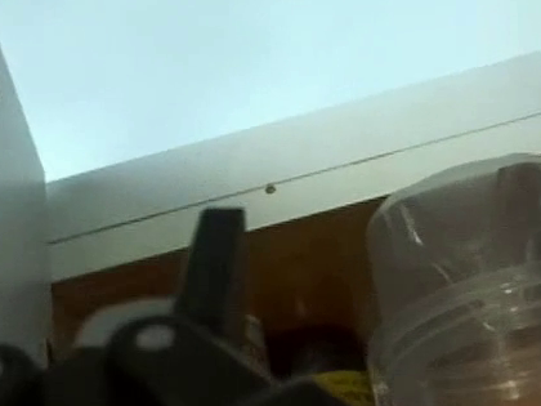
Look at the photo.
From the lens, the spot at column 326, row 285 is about 48.3 centimeters away.
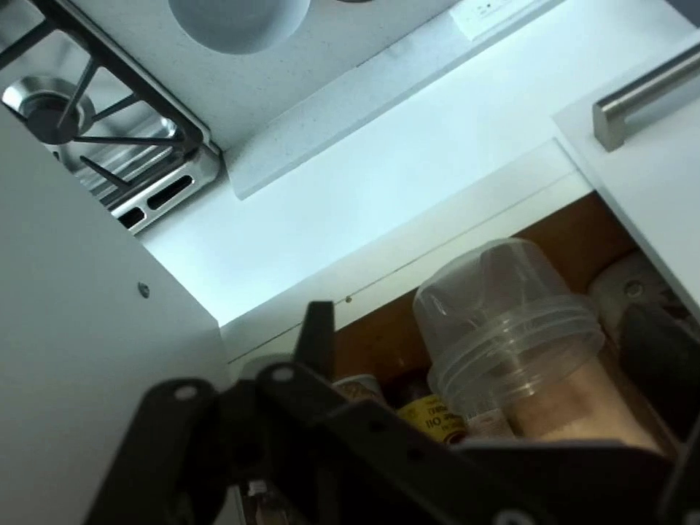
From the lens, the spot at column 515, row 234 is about 34.9 centimeters away.
